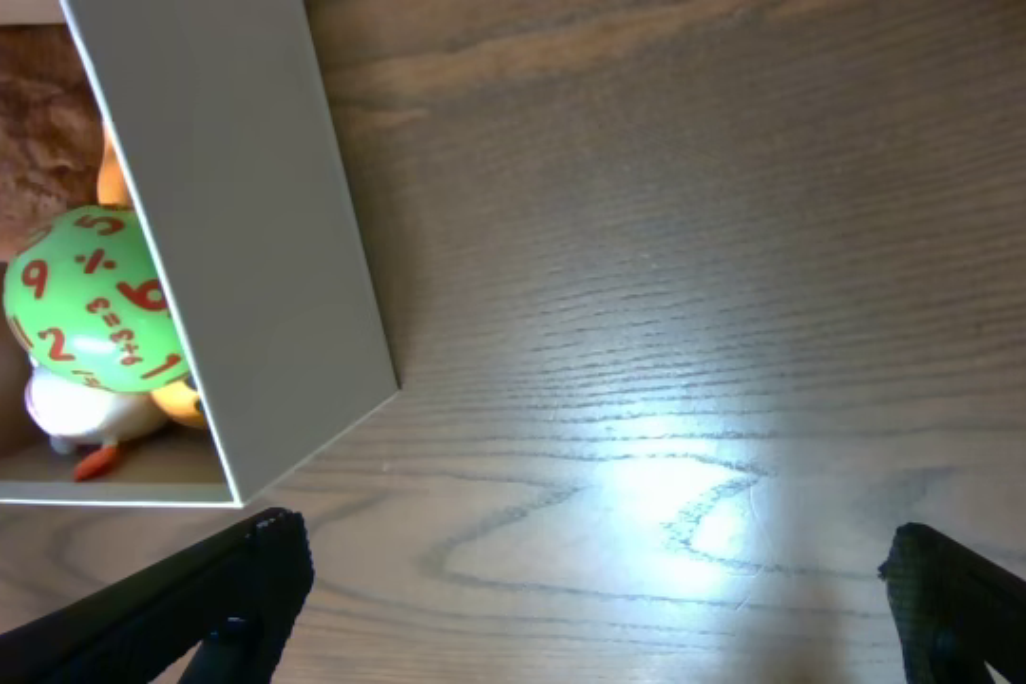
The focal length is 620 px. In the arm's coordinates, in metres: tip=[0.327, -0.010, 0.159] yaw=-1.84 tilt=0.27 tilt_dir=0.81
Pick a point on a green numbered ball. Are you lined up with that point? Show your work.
Green numbered ball: pixel (97, 272)
Where the gripper would land: (694, 302)
Offset right in the image ~ -0.186 m
Offset up in the image ~ 0.022 m
Image right, in the arm's axes = (cos(yaw), sin(yaw)) = (cos(-1.84), sin(-1.84)) = (-0.266, -0.964)
Image up, in the arm's axes = (-sin(yaw), cos(yaw)) = (0.964, -0.266)
Move = offset right * image right + offset up * image up = -0.186 * (-0.266, -0.964) + 0.022 * (0.964, -0.266) = (0.071, 0.173) m
New position = tip + move = (0.327, -0.010) + (0.071, 0.173) = (0.398, 0.163) m
Length of the move = sqrt(0.071**2 + 0.173**2) = 0.187 m
Lined up (within 0.02 m)? 0.187 >= 0.02, so no
